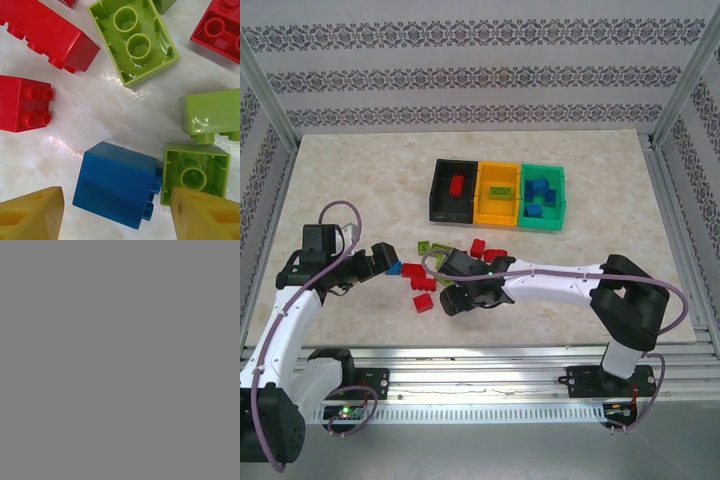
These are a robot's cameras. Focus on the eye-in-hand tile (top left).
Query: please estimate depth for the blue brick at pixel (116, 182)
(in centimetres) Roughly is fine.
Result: Roughly 10 centimetres from the viewpoint.
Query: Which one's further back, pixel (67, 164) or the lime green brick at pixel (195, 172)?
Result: Pixel (67, 164) is farther.
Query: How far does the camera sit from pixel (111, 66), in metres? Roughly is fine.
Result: Around 0.13 metres.
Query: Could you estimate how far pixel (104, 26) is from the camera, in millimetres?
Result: Somewhere near 119 millimetres.
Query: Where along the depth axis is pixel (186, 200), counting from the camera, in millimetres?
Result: It's about 75 millimetres away.
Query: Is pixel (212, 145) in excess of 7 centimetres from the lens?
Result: yes
